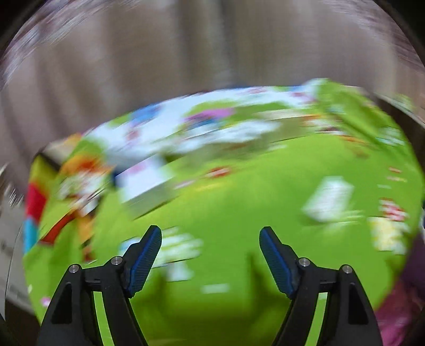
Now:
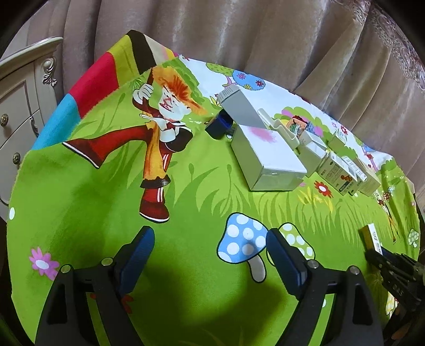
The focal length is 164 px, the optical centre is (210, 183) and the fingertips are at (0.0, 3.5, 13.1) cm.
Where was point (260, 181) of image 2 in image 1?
[135, 209]
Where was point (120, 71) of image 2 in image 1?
[43, 186]
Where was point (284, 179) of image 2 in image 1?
[152, 197]
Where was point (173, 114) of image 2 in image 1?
[89, 189]
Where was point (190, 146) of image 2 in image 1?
[102, 206]
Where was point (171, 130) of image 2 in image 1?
[90, 203]
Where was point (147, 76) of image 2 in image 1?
[61, 176]
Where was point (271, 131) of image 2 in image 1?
[146, 159]
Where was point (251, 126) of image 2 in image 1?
[132, 166]
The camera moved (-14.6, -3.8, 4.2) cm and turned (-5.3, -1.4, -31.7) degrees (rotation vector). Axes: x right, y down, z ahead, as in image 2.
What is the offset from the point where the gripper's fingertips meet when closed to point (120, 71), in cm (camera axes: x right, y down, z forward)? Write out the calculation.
Same point in image 1: (43, 186)
Lens distortion: too large to triangulate
Depth by eye ≈ 14.1 cm
Right of the camera ≈ -10.8 cm
Down from the camera ≈ -13.5 cm
From the fingertips = (right, down, depth) − fingertips = (-10.8, -13.5, 14.1) − (0.0, 3.5, 13.1) = (-10.8, -17.0, 1.0) cm
Would closing now pinch that exact spot? no
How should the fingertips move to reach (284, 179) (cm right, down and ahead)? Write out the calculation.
Same point in image 1: (152, 197)
Lens distortion: small
Corrected for the turn = (152, 197) rotated by (5.3, 1.4, 31.7) degrees = (161, 151)
Shift in x = 161 − 284 = -123 px
Pixels from centre = 161 − 210 = -49 px
Depth = (focal length × move right − pixels from centre × move ahead) / shift = (164 × (-14.6) − (-49) × 4.2) / (-123) = (-2394.4 − (-205.8)) / (-123) = -2188.6 / (-123) = 17.8 cm
Right of the camera ≈ 8.6 cm
Down from the camera ≈ -0.4 cm
From the fingertips = (right, down, depth) − fingertips = (8.6, -0.4, 17.8) − (0.0, 3.5, 13.1) = (8.6, -3.9, 4.7) cm
Would closing now pinch that exact spot? no
